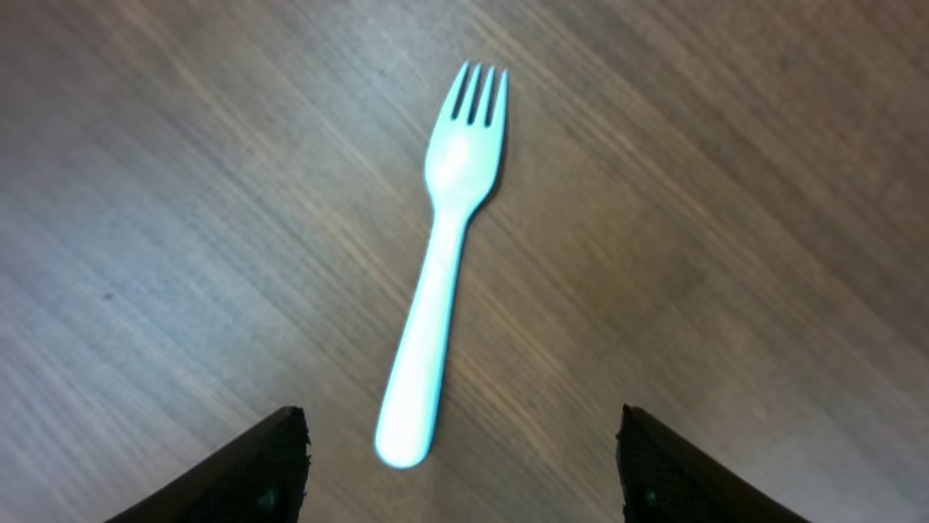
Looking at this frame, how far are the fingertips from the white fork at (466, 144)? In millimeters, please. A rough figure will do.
About 107 mm.
